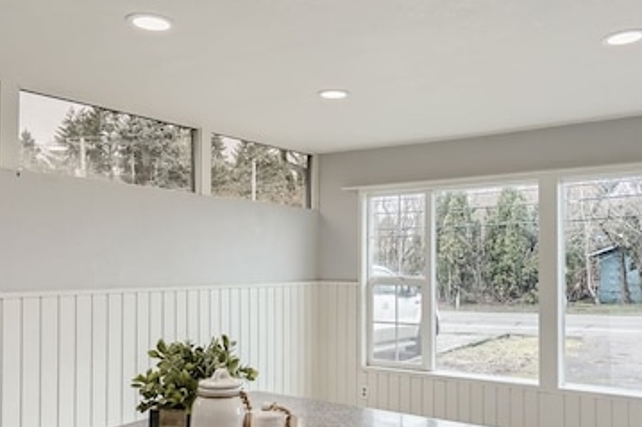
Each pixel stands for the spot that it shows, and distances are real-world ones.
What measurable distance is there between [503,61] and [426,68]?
14.9 inches

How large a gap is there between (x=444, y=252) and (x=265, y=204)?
150 centimetres

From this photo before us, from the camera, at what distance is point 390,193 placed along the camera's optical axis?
4846mm

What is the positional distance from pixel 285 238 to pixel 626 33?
312cm

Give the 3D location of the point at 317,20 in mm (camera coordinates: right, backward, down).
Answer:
(-3, -2406, -765)

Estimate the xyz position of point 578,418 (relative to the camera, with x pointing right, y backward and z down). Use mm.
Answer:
(1775, -3693, 1414)

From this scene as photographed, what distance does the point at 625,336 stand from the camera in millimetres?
3658

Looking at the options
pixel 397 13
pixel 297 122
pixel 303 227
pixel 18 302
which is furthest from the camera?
pixel 303 227

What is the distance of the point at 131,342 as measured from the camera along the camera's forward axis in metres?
3.70

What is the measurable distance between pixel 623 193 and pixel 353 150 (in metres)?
2.22

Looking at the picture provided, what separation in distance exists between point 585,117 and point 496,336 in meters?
1.70

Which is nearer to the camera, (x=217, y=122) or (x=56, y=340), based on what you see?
(x=56, y=340)

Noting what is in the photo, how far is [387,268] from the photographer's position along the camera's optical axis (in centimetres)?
486

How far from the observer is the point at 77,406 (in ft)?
11.1

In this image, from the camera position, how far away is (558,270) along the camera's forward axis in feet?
12.8

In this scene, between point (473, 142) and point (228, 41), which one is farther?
point (473, 142)

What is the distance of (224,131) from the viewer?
14.5 feet

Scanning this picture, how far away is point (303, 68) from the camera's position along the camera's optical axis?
9.83ft

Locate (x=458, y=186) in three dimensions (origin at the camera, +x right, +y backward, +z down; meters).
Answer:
(1.09, -4.46, -0.21)

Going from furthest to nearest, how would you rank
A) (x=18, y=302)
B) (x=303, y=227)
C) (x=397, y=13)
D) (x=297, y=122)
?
(x=303, y=227) → (x=297, y=122) → (x=18, y=302) → (x=397, y=13)

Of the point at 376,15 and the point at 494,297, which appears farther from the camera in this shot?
the point at 494,297

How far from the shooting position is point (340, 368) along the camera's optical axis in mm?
4943

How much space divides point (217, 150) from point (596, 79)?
8.83 feet
